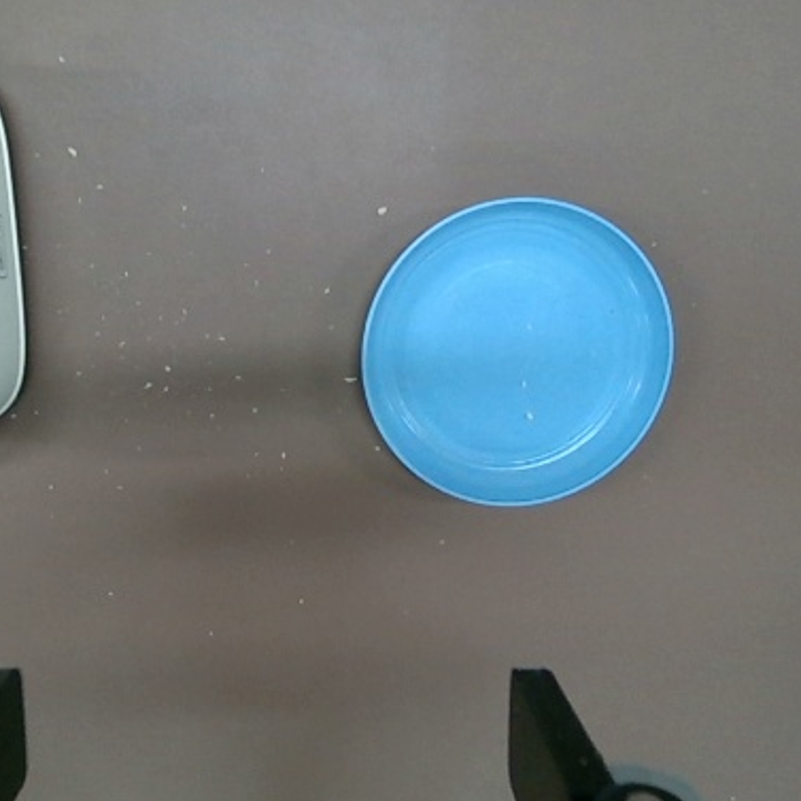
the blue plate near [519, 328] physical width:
19.7 cm
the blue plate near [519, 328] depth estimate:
53.4 cm
